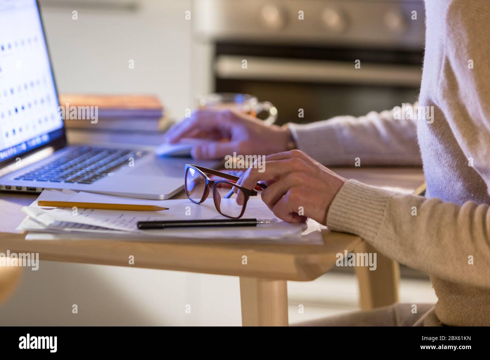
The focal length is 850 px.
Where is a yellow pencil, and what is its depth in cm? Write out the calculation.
Position in the image: (100, 206)
Edges: (37, 203), (168, 209)
Apparent span = sqrt((168 - 37)^2 + (209 - 203)^2) = 131 px
Physical span: about 14.3 cm
Distance = focal length * physical span / apparent span = 850 * 14.3 / 131 = 92.8 cm
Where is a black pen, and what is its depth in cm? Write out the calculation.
Position in the image: (201, 223)
Edges: (138, 225), (273, 221)
Apparent span = sqrt((273 - 138)^2 + (225 - 221)^2) = 135 px
Physical span: about 13.9 cm
Distance = focal length * physical span / apparent span = 850 * 13.9 / 135 = 87.5 cm
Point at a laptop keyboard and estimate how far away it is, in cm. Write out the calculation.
Position in the image: (83, 165)
Edges: (15, 179), (145, 152)
Apparent span = sqrt((145 - 15)^2 + (179 - 152)^2) = 133 px
Physical span: about 17.7 cm
Distance = focal length * physical span / apparent span = 850 * 17.7 / 133 = 113.1 cm
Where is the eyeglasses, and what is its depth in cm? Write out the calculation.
Position in the image: (219, 190)
Edges: (184, 176), (246, 202)
Apparent span = sqrt((246 - 184)^2 + (202 - 176)^2) = 67 px
Physical span: about 7.4 cm
Distance = focal length * physical span / apparent span = 850 * 7.4 / 67 = 93.9 cm
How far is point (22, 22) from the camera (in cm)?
116.2
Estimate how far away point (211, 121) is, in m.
1.25
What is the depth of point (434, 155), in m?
0.96
